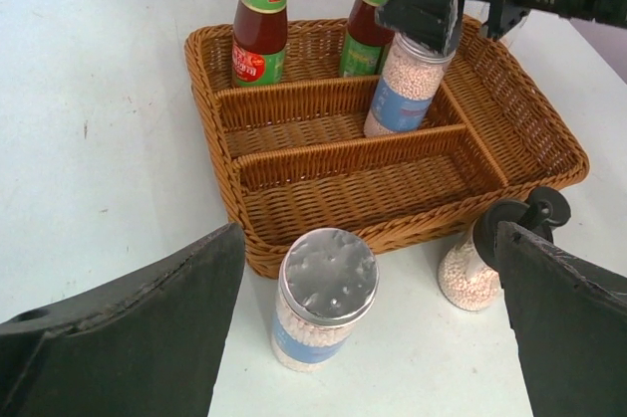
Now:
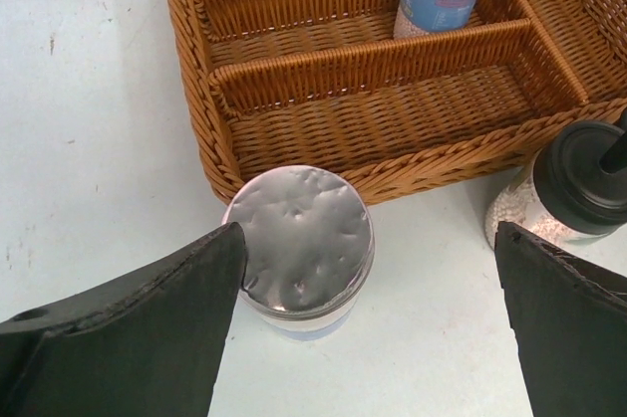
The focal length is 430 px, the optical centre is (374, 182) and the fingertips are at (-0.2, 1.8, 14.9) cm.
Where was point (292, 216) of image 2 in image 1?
[329, 260]
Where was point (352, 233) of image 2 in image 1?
[366, 270]
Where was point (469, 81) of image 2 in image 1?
[421, 166]
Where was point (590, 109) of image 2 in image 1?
[510, 190]
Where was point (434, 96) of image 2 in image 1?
[395, 178]
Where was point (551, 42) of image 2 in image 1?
[480, 140]
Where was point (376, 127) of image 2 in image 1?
[353, 202]
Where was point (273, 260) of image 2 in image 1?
[320, 286]
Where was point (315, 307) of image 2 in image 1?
[346, 315]
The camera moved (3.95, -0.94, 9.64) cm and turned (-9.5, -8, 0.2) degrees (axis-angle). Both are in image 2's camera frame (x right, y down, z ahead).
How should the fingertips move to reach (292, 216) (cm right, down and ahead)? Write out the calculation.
Same point in image 1: (329, 260)
Lens distortion: small
With the camera's turn undone = (329, 260) rotated by (9.5, 8, -0.2) degrees = (390, 188)
Shift in x = 390 - 292 = 98 px
Pixels from centre = 390 - 374 = 16 px
Depth = (focal length * move right - pixels from centre * move ahead) / shift = (430 * 3.95 - 16 * 9.64) / 98 = (1698.5 - 154.24) / 98 = 1544.26 / 98 = 15.8 cm
Right of the camera = (x - centre x) * depth / focal length = (292 - 374) * 15.8 / 430 = -3.0 cm
Down from the camera = (y - centre y) * depth / focal length = (216 - 182) * 15.8 / 430 = 1.2 cm
Offset = (right, down, depth) - fingertips = (-3.0, 1.2, 15.8) - (-0.2, 1.8, 14.9) = (-2.8, -0.6, 0.9) cm
Between the fingers? maybe
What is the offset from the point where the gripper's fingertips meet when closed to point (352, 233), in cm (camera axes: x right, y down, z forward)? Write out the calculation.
Same point in image 1: (366, 270)
Lens distortion: small
With the camera's turn undone = (366, 270) rotated by (9.5, 8, -0.2) degrees = (426, 198)
Shift in x = 426 - 352 = 74 px
Pixels from centre = 426 - 374 = 52 px
Depth = (focal length * move right - pixels from centre * move ahead) / shift = (430 * 3.95 - 52 * 9.64) / 74 = (1698.5 - 501.28) / 74 = 1197.22 / 74 = 16.2 cm
Right of the camera = (x - centre x) * depth / focal length = (352 - 374) * 16.2 / 430 = -0.8 cm
Down from the camera = (y - centre y) * depth / focal length = (233 - 182) * 16.2 / 430 = 1.9 cm
Offset = (right, down, depth) - fingertips = (-0.8, 1.9, 16.2) - (-0.2, 1.8, 14.9) = (-0.6, 0.1, 1.3) cm
Between the fingers? maybe
